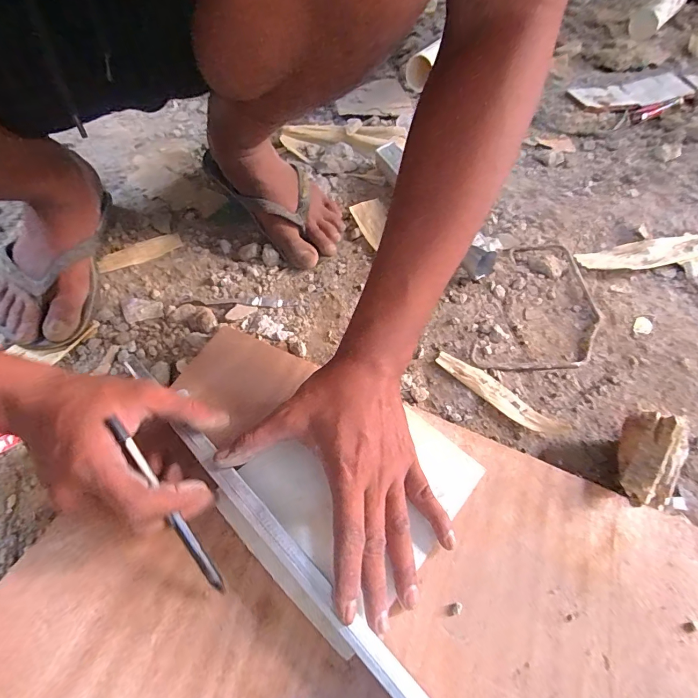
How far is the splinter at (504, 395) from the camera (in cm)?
37.1
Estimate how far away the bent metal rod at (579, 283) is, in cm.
42.6
